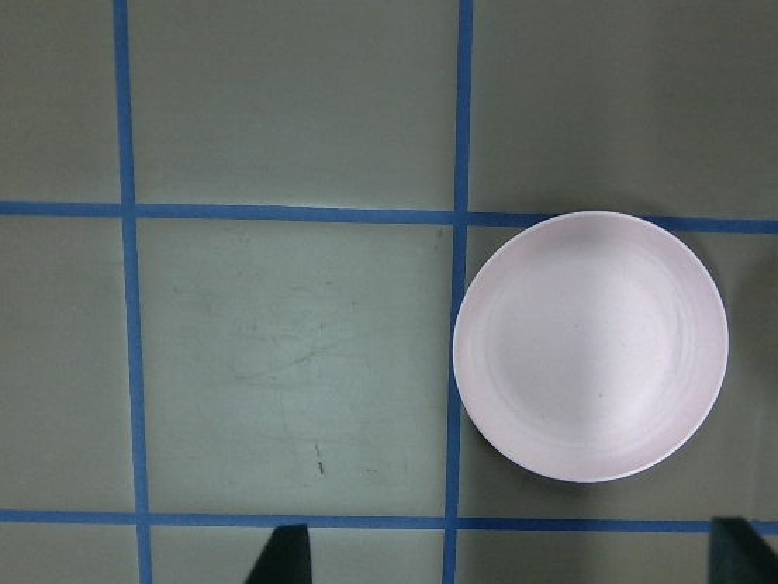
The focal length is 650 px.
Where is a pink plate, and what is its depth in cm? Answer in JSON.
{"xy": [592, 329], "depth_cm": 49.3}
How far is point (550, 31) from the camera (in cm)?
46.1
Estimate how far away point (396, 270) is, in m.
0.486
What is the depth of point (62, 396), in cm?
49.5
